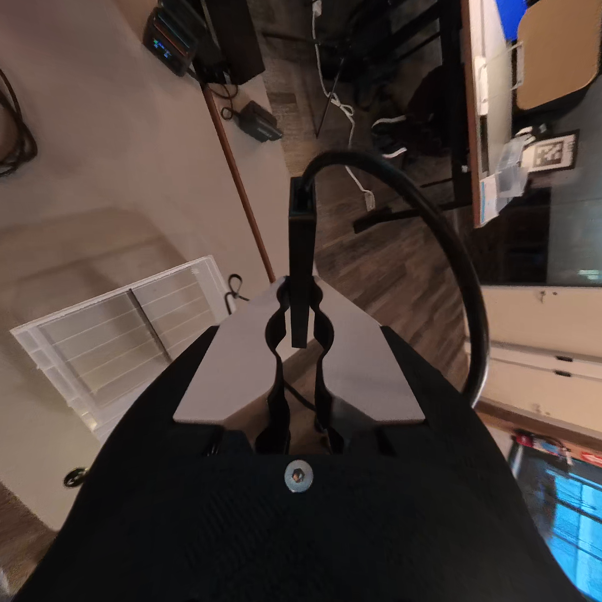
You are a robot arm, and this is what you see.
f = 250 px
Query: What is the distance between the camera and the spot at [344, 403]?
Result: It's 2.7 inches away.
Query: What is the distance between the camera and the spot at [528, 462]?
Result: It's 147.2 inches away.
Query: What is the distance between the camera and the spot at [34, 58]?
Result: It's 14.9 inches away.
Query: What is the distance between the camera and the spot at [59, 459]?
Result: It's 17.0 inches away.
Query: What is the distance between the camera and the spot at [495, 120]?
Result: It's 54.0 inches away.
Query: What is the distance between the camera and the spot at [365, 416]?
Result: It's 2.6 inches away.
